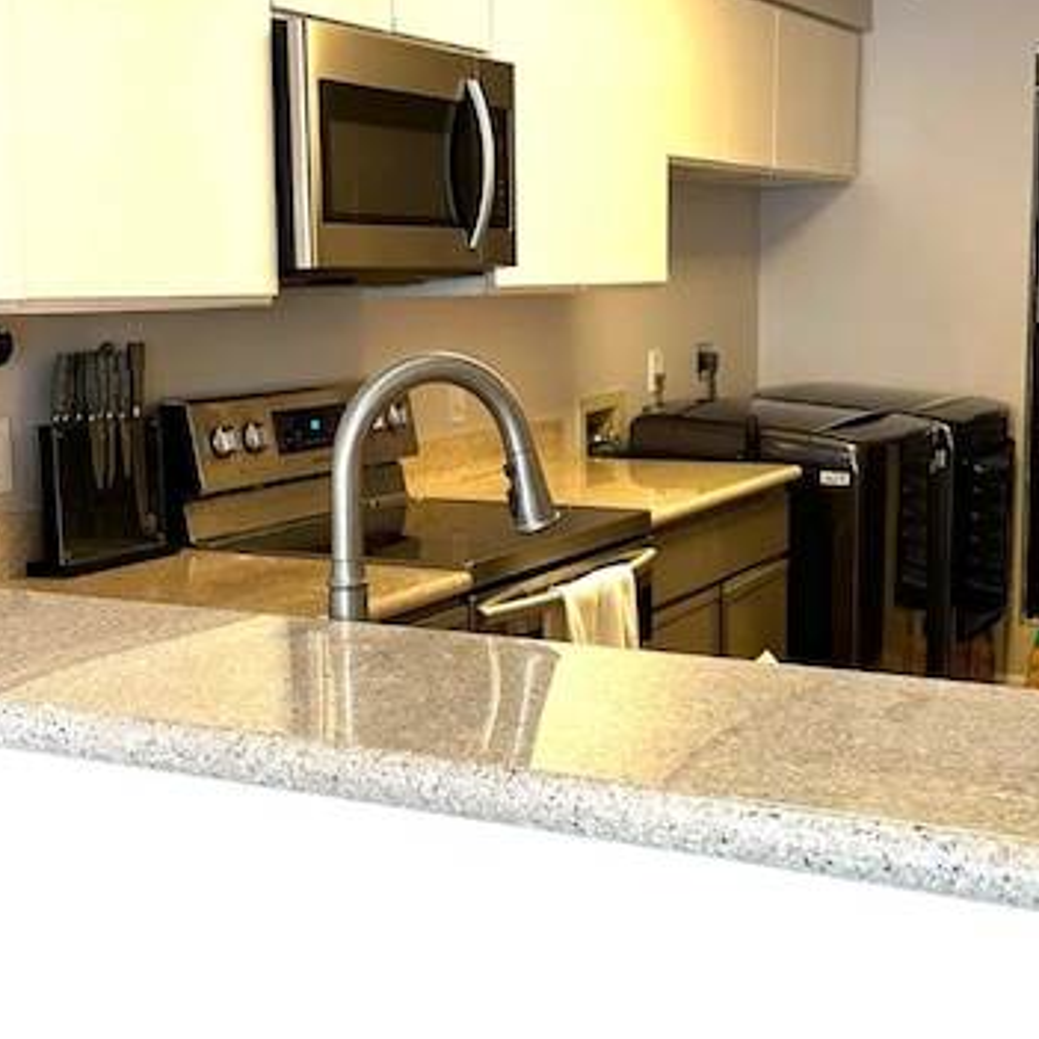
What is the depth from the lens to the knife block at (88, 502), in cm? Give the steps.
Opposite edges: (100, 419), (100, 571)
True span across the line of sight ≈ 23.0 cm
Span in the image = 571 − 419 = 152 px
Focal length ≈ 1770 px
Depth = focal length × true span / span in the image = 1770 × 23.0 / 152 = 267.8 cm
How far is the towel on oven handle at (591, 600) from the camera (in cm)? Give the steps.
Opposite edges: (620, 562), (620, 650)
True span across the line of sight ≈ 14.7 cm
Span in the image = 650 − 562 = 88 px
Depth = focal length × true span / span in the image = 1770 × 14.7 / 88 = 295.7 cm
